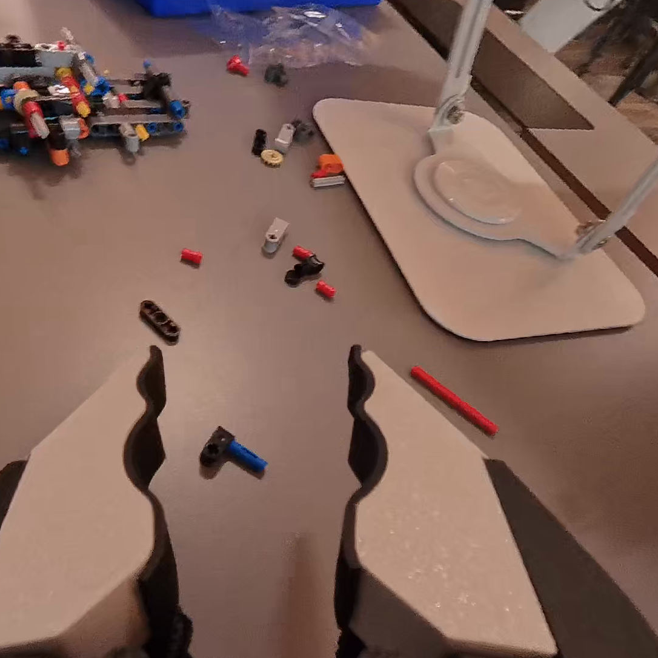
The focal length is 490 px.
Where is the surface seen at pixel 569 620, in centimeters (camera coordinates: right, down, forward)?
(3.1, 4.0, 6.5)

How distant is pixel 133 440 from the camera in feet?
0.292

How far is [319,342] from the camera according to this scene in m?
0.237

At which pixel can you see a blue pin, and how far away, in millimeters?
(229, 451), 181 millimeters

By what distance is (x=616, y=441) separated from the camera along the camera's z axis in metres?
0.263

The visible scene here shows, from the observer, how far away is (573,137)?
0.502 metres

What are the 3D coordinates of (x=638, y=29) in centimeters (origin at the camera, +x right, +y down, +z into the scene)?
(186.9, -180.7, 374.4)

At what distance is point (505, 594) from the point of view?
6.7cm

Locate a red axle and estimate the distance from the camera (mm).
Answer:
(453, 399), 237 mm

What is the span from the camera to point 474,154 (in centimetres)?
40.3

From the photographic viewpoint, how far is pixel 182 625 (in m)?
0.134

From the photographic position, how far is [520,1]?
100.38 inches
